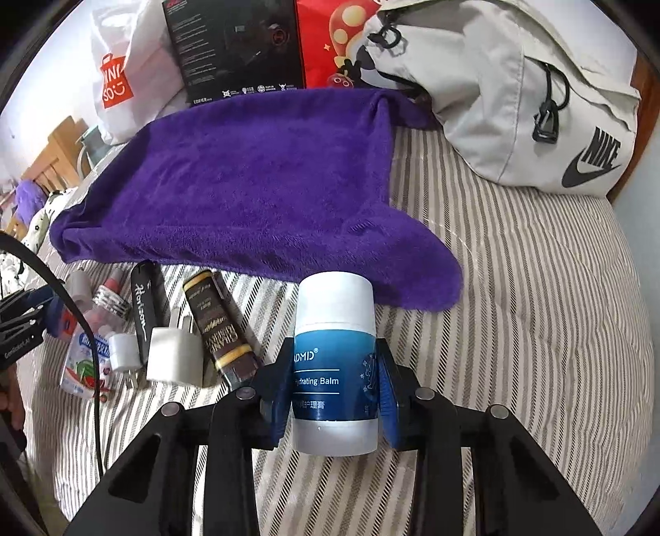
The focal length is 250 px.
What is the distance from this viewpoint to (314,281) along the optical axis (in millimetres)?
109

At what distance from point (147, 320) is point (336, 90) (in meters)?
0.265

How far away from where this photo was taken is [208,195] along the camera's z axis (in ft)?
0.606

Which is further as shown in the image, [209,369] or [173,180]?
[173,180]

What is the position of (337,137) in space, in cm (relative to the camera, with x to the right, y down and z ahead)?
(0.2, -13.3, 21.0)

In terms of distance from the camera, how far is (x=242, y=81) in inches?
10.53

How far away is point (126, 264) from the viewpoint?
0.164 metres

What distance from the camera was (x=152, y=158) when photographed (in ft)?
0.778

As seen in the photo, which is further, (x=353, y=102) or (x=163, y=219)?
(x=353, y=102)

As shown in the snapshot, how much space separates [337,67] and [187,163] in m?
0.206

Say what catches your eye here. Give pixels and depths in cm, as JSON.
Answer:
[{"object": "black tube", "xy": [144, 309], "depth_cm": 13.1}, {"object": "white charger plug", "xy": [175, 359], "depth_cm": 10.2}, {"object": "blue-and-white balm stick", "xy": [335, 363], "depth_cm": 8.9}, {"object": "brown-and-gold tube", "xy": [217, 330], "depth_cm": 12.4}]

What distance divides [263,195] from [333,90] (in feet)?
0.480

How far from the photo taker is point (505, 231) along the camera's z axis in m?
0.160

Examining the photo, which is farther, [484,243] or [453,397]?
[484,243]

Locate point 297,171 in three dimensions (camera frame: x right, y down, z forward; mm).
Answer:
(-31, -87, 189)

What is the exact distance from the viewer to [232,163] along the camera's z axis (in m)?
0.204

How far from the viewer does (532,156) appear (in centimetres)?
13.8
